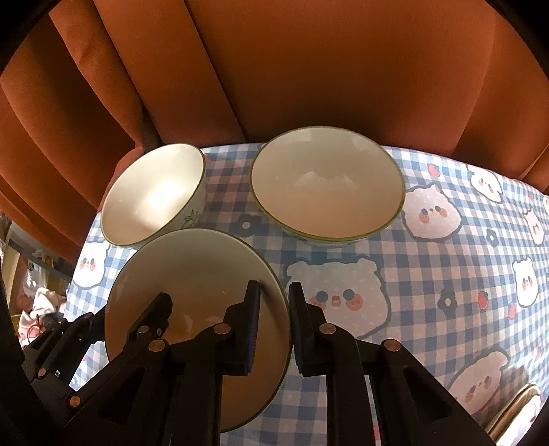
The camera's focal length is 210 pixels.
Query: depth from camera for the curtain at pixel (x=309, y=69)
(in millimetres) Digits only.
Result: 179
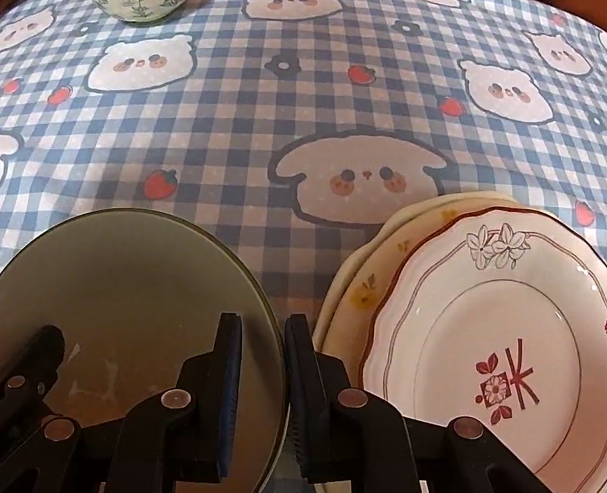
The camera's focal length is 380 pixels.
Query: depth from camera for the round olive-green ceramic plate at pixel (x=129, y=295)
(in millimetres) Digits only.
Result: 130
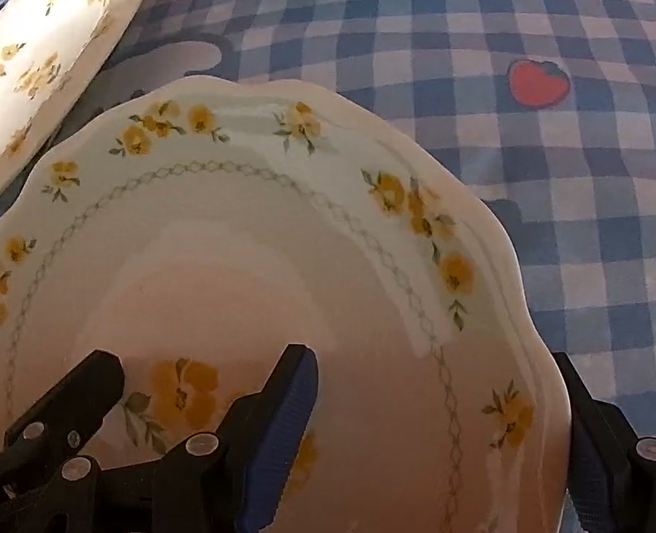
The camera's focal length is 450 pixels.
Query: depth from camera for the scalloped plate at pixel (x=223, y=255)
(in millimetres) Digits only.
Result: 143
